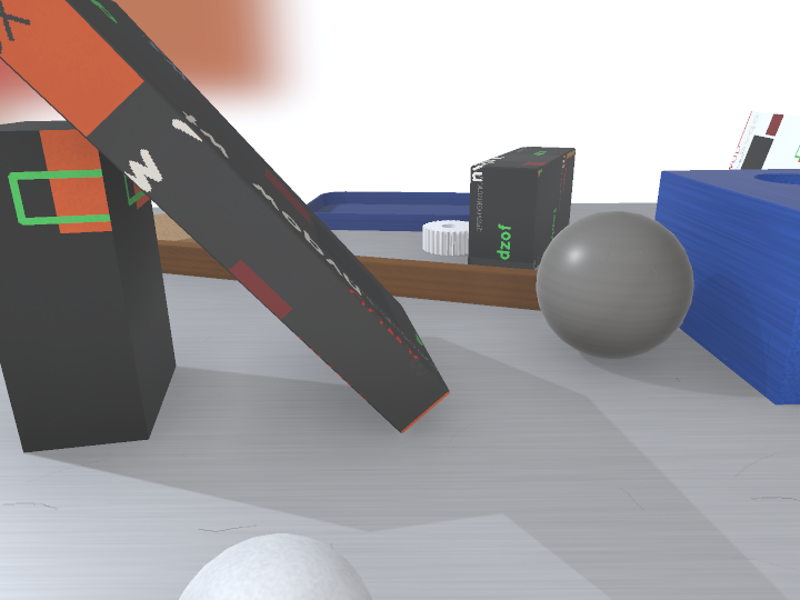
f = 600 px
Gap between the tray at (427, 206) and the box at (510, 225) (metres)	0.01
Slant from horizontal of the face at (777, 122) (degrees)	78
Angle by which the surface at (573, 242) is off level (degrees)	49
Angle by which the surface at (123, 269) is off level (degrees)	89
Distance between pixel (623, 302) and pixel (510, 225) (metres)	0.14
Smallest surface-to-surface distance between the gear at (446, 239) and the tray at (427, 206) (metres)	0.03
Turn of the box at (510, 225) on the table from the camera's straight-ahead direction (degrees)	25
